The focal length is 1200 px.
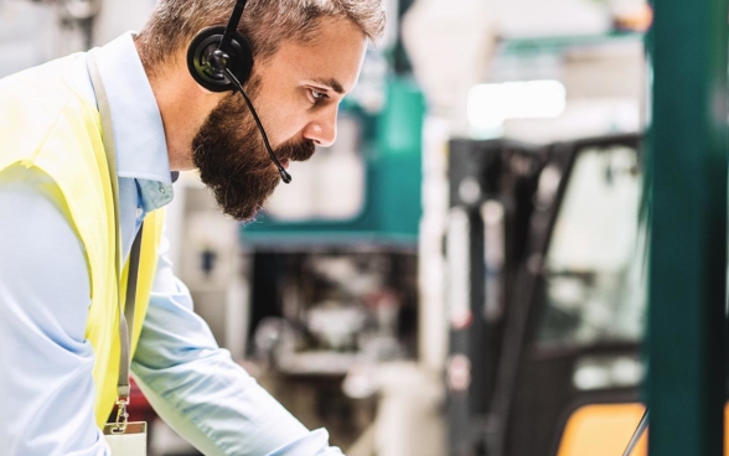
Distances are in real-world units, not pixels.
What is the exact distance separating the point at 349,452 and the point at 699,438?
273 inches

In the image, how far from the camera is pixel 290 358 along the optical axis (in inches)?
314

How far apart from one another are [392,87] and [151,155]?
650cm

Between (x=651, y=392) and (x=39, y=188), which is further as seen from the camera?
(x=39, y=188)

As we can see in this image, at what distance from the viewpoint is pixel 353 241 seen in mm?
7942

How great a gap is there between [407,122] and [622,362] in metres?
3.21

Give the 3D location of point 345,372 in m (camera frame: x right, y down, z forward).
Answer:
(-0.12, 0.94, 7.81)

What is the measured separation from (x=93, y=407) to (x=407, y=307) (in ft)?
22.2

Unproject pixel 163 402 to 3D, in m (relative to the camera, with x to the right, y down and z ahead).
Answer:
(-0.33, 0.28, 1.96)

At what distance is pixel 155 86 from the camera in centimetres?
167

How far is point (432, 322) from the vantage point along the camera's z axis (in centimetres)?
813

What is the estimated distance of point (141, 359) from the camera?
195 centimetres

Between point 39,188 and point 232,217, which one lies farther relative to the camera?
point 232,217

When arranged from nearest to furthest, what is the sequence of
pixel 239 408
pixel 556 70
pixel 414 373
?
pixel 239 408
pixel 414 373
pixel 556 70

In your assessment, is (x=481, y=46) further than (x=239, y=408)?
Yes

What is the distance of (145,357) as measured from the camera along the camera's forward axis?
6.39ft

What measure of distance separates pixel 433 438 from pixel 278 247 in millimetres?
1663

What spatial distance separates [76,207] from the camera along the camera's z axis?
1.35 metres

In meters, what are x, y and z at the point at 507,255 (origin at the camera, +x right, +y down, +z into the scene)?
(0.73, 0.14, 6.04)

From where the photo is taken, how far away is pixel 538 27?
37.8ft

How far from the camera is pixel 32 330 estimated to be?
1.31 metres

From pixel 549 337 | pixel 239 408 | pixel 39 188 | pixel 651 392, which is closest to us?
pixel 651 392

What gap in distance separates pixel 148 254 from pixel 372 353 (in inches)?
247
